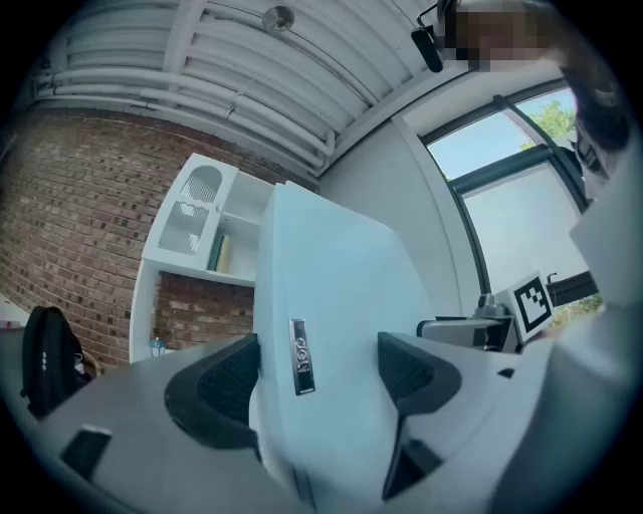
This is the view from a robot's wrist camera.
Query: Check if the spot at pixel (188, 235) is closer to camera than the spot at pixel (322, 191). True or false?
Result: True
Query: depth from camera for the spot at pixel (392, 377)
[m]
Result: 0.067 m
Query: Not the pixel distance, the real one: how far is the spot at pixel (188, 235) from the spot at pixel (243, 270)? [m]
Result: 0.436 m
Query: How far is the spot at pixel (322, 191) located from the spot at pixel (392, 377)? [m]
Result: 1.896 m
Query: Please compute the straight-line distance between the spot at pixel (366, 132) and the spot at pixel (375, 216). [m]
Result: 1.041 m
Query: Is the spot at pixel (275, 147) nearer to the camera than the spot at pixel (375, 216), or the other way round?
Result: The spot at pixel (375, 216)
